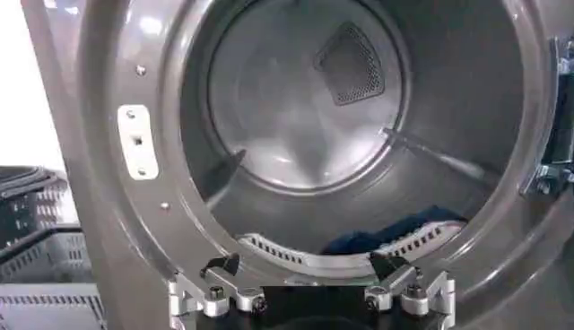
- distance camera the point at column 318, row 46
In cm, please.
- 26.5 cm
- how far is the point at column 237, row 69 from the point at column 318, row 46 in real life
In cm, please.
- 7.6 cm
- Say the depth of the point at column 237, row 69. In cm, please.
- 26.3 cm
